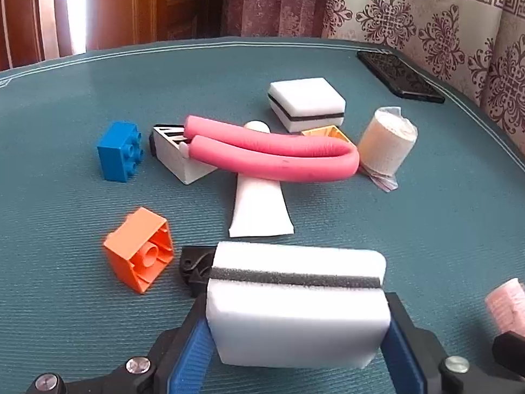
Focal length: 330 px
(1) On screen, relative to the pink hair roller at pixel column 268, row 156, is the white sponge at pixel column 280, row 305 up or down?
(A) up
(B) down
Solution: (B)
(2) Which side of the image would the orange block at pixel column 139, row 249 move toward on its way to the white sponge, the left or the right?
(A) left
(B) right
Solution: (B)
(3) quick one: does the orange block at pixel column 139, row 249 move right or left to get to the pink hair roller?
(A) right
(B) left
Solution: (A)
(4) Suppose the white sponge doesn't move. Would the pink hair roller have to travel farther from the camera or closer to the camera to reach it?
(A) closer
(B) farther
Solution: (A)
